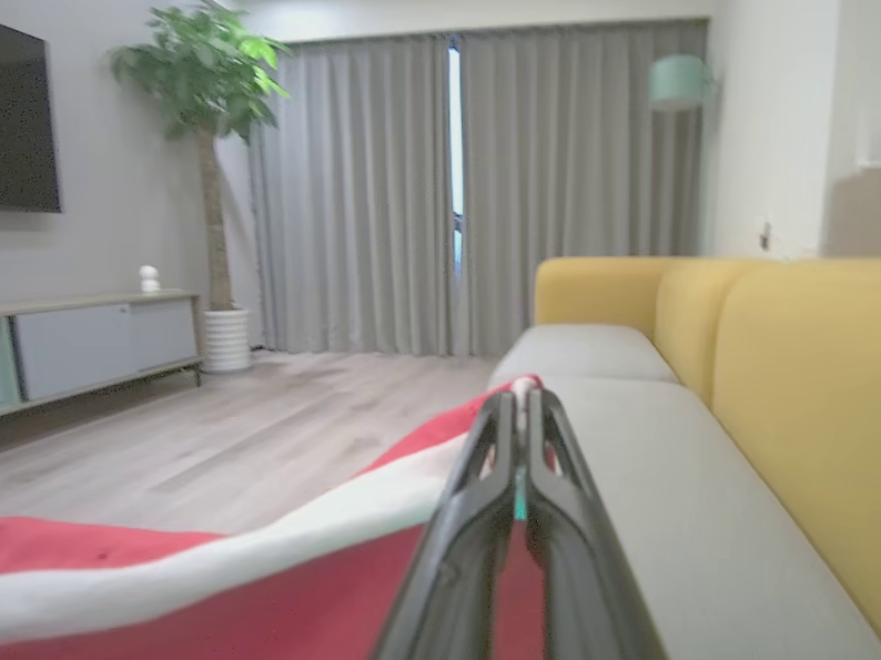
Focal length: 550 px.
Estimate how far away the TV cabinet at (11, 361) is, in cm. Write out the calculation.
Real span ≈ 37.3 cm
Edge pixels: (5, 304), (17, 410)
Apparent span = √((17 − 5)² + (410 − 304)²) = 107 px
Distance = focal length × real span / apparent span = 550 × 37.3 / 107 = 191.7 cm
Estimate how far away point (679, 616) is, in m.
0.498
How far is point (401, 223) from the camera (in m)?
3.564
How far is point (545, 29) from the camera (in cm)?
322.4
